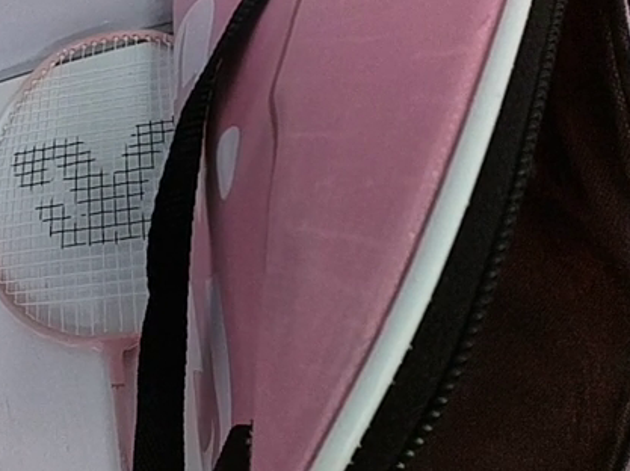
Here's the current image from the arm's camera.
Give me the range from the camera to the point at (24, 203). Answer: 0.316 metres
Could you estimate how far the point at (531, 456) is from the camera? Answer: 0.288 metres
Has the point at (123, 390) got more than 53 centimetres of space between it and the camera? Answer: No
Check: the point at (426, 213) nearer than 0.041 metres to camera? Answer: No
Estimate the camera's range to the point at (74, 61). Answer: 0.358 metres
